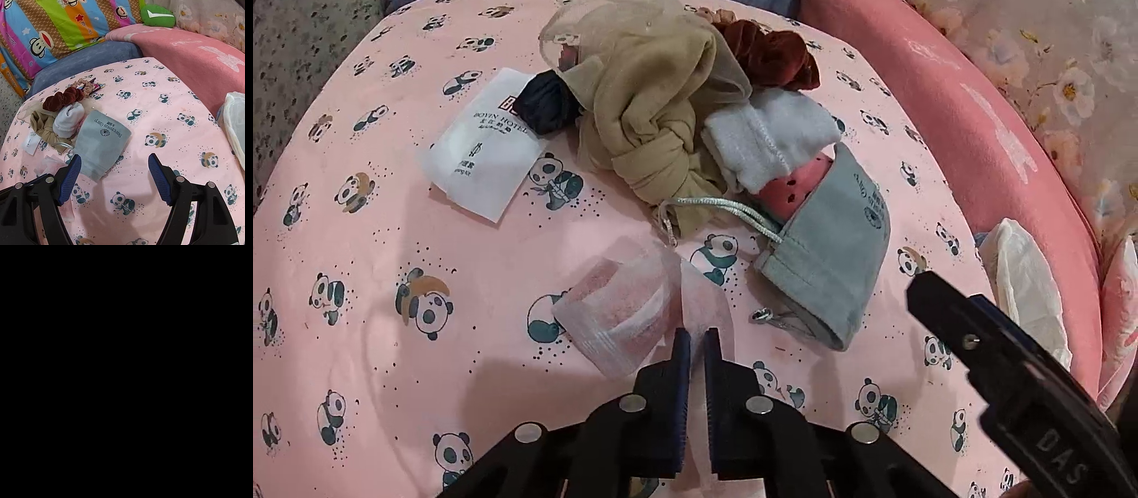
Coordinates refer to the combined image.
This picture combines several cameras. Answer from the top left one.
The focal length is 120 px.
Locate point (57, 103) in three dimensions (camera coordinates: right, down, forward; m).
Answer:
(-0.106, -0.032, 0.169)

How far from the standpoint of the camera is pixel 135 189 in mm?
144

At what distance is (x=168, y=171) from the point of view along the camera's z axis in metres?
0.086

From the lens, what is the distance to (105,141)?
0.165 metres

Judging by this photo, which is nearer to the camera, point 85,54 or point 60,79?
point 60,79

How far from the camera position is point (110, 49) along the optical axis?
25.00 inches

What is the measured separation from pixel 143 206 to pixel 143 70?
1.144 ft

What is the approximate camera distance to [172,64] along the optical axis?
463mm

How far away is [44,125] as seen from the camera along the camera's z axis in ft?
0.599

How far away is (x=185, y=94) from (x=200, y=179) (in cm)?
19.1

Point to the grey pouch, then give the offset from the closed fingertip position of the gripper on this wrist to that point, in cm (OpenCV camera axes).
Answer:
[102,145], offset (-2.2, -0.8, 3.6)

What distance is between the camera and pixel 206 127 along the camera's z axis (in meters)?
0.180

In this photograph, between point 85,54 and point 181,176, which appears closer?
point 181,176

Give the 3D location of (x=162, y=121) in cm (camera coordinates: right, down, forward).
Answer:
(7.4, -0.2, 20.7)

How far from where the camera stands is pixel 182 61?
39.8 cm

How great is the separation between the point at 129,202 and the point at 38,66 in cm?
101.4

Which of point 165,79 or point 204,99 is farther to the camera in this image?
point 204,99
